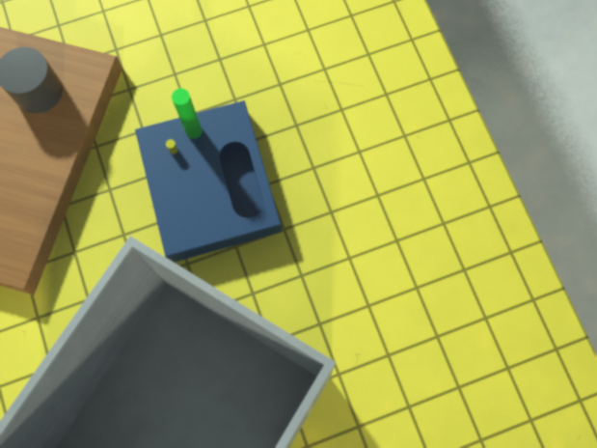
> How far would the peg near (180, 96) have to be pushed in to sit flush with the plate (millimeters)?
42
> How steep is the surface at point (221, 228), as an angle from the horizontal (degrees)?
0
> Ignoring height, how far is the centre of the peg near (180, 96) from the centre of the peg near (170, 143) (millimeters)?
15
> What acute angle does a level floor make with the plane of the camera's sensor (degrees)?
16
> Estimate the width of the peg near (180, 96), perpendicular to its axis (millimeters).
9
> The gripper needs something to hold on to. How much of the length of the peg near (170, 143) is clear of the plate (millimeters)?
9
